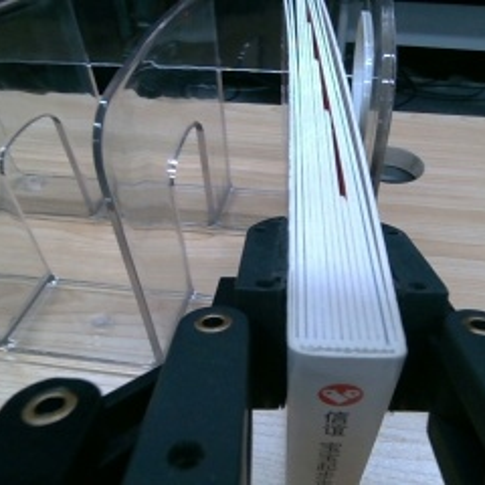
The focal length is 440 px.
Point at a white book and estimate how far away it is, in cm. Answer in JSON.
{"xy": [344, 328], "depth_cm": 6.8}
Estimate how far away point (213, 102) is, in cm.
24.6
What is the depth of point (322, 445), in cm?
8.1
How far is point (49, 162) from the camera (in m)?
0.33
